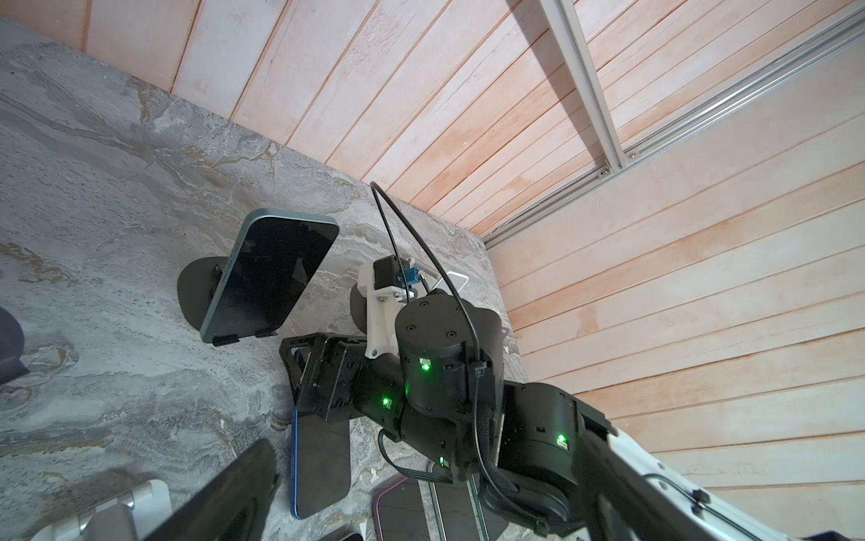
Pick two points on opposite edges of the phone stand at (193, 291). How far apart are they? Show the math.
Actual span ≈ 6.1 cm
Endpoints: (184, 315), (208, 257)
Span in the image = √((208 - 184)² + (315 - 257)²) = 63 px
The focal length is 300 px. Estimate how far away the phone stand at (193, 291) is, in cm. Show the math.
Depth = focal length × actual span / span in the image = 300 × 6.1 / 63 = 29.0 cm
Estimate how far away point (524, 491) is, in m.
0.19
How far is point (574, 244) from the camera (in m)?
0.80
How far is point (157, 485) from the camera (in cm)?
22.2
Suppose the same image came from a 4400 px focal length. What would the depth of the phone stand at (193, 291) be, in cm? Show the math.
Depth = focal length × actual span / span in the image = 4400 × 6.1 / 63 = 426.0 cm
